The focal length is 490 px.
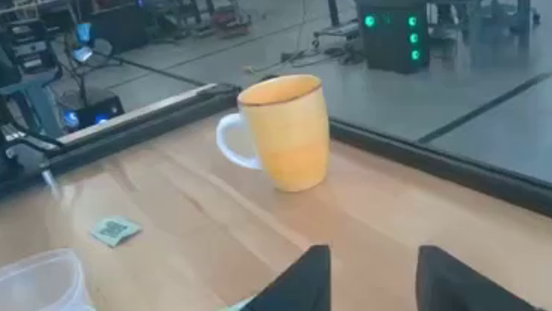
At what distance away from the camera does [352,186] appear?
1.661 feet

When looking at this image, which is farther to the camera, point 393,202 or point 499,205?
point 393,202

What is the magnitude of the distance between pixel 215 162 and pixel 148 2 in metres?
4.649

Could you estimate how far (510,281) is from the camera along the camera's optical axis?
320 mm

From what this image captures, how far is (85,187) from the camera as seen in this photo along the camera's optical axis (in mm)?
677

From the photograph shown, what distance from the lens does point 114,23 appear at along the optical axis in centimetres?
480.1

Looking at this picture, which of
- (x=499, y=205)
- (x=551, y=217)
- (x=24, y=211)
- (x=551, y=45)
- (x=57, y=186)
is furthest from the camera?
(x=551, y=45)

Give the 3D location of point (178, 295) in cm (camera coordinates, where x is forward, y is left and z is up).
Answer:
(40.4, 8.1, -11.8)

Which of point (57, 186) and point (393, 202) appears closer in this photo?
point (393, 202)

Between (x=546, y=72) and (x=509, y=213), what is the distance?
337.6 centimetres

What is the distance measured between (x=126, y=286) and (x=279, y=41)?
15.116ft

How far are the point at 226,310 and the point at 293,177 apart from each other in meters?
0.179

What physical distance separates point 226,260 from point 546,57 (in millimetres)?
3665

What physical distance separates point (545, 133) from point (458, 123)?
0.534 meters

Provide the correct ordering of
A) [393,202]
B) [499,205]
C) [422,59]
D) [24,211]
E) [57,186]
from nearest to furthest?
[499,205] → [393,202] → [24,211] → [57,186] → [422,59]

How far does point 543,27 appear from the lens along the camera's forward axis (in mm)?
3547

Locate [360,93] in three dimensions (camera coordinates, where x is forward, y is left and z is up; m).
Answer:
(3.830, -0.682, 0.488)

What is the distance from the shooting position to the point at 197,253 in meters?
0.456

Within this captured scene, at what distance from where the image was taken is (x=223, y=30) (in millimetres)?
5184

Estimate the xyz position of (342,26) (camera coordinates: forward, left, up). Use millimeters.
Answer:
(4432, -619, 1166)

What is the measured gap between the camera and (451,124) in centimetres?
287.0

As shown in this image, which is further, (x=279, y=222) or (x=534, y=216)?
(x=279, y=222)

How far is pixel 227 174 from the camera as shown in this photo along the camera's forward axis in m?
0.609
